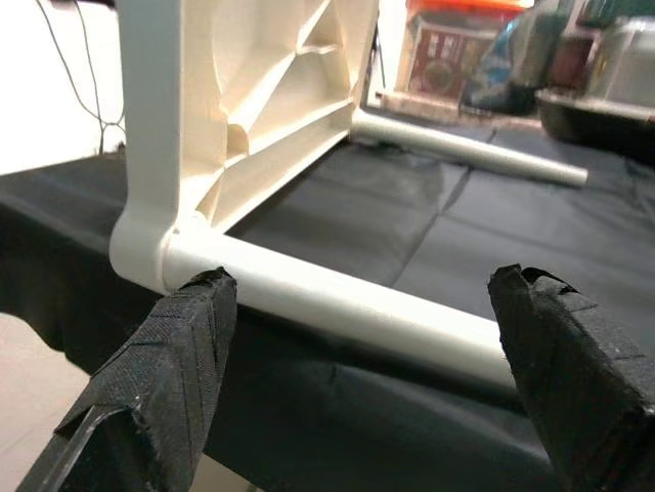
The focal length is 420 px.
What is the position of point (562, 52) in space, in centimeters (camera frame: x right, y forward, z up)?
(61.7, 108.8, 50.3)

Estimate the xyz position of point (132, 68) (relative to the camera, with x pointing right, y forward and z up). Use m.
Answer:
(-0.099, 0.204, 0.087)

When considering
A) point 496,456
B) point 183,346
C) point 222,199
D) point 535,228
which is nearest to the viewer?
point 183,346

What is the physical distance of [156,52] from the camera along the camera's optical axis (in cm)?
19.9

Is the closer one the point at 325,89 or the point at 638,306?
the point at 638,306

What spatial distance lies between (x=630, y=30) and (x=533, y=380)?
34.95 inches

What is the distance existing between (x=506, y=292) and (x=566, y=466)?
0.121 ft

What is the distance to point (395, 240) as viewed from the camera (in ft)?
1.226

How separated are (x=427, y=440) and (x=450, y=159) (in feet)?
1.699

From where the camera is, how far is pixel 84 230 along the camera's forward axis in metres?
0.312

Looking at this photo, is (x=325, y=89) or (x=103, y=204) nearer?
(x=103, y=204)

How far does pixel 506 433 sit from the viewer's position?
192mm

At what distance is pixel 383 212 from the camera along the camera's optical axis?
0.428m

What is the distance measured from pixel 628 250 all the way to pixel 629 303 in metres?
0.125

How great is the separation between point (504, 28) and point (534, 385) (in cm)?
125.0

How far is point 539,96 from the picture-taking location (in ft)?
3.001

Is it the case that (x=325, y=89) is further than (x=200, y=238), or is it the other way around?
(x=325, y=89)

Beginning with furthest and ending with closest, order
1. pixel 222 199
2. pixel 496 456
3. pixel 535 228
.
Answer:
pixel 535 228 → pixel 222 199 → pixel 496 456

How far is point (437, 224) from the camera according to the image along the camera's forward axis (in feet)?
1.370

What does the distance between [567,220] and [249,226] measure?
0.368 metres

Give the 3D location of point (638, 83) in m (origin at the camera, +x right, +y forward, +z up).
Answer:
(0.549, 0.732, 0.283)

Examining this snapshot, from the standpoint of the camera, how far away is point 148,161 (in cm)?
22.6

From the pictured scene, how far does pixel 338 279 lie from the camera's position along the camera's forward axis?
22.5 cm
